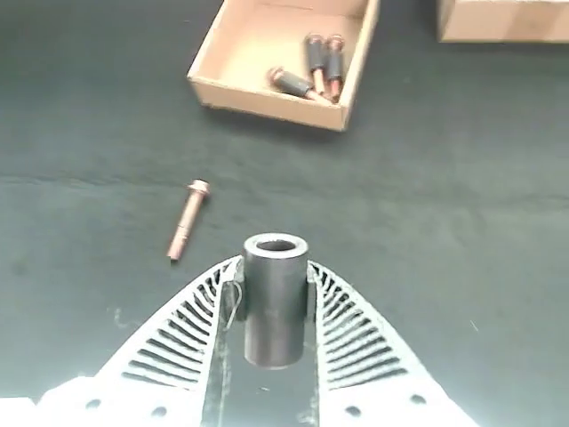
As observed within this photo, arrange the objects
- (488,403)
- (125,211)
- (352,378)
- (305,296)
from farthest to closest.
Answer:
(125,211) > (488,403) > (305,296) > (352,378)

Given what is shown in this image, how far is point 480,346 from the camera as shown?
11.68 inches

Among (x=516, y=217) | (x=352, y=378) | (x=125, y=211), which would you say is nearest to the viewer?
(x=352, y=378)

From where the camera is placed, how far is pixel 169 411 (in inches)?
2.88

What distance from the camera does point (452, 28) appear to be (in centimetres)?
40.7

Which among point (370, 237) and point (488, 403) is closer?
point (488, 403)

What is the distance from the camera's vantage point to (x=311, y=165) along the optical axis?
381 millimetres

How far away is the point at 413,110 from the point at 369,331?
1.092 feet

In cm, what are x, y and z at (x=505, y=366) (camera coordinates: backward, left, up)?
(-28.8, -16.0, -11.3)

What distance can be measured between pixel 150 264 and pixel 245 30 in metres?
0.279

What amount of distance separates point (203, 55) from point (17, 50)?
28.9 cm

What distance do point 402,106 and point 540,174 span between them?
0.134 meters

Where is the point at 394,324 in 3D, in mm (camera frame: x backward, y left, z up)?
(-313, -88, -90)

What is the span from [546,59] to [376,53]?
162 millimetres

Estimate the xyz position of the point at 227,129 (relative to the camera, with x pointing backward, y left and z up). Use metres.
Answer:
(-0.413, 0.055, 0.080)

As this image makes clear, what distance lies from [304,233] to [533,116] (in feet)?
0.766

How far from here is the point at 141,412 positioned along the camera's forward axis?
2.89 inches

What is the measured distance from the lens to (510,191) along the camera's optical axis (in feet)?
1.117

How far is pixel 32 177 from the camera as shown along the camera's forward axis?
43.0 centimetres

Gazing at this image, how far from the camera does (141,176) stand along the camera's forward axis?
40.7 cm

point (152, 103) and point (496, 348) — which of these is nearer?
point (496, 348)

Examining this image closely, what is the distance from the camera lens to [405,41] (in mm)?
429

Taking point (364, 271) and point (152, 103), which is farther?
point (152, 103)
